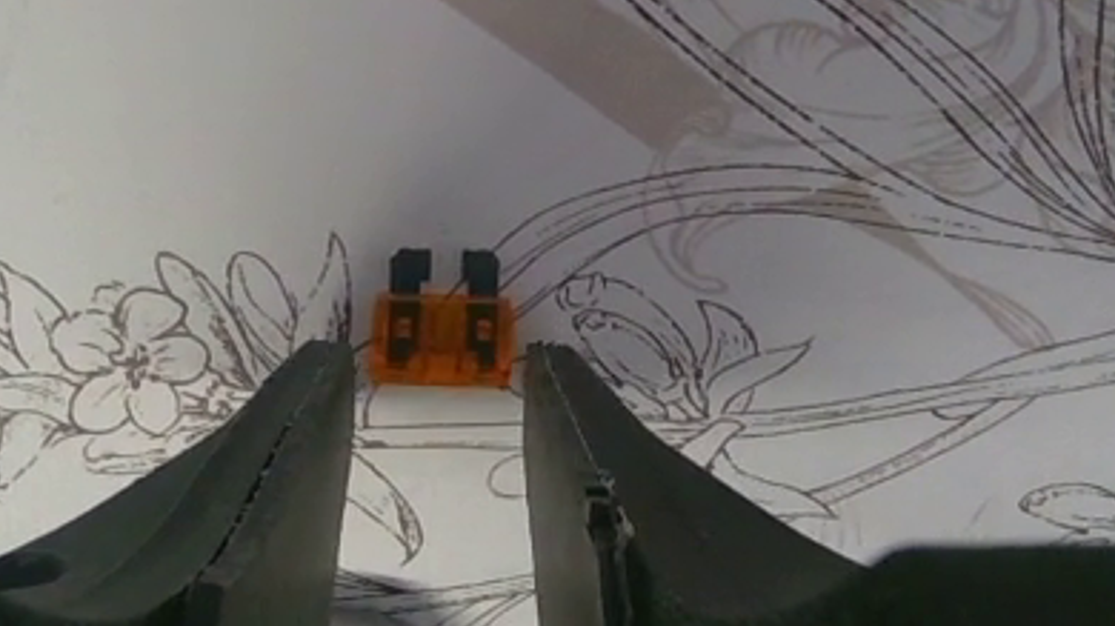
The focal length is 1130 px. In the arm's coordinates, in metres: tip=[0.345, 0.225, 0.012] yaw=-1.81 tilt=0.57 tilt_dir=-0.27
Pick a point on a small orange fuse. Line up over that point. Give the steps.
Small orange fuse: at (433, 338)
Spot straight below the gripper: (409, 368)
Gap right in the picture ≈ 0.003 m
Gap up in the picture ≈ 0.005 m
Picture right, in the arm's axes = (cos(yaw), sin(yaw)) = (cos(-1.81), sin(-1.81)) = (-0.237, -0.972)
Picture up, in the arm's axes = (-sin(yaw), cos(yaw)) = (0.972, -0.237)
Move = gap right × picture right + gap up × picture up = 0.003 × (-0.237, -0.972) + 0.005 × (0.972, -0.237) = (0.004, -0.004) m
New position = tip + move = (0.345, 0.225) + (0.004, -0.004) = (0.349, 0.221) m
Distance to move = √(0.004² + (-0.004)²) = 0.006 m
Lined up before moving (within 0.02 m)? 0.006 < 0.02, so yes
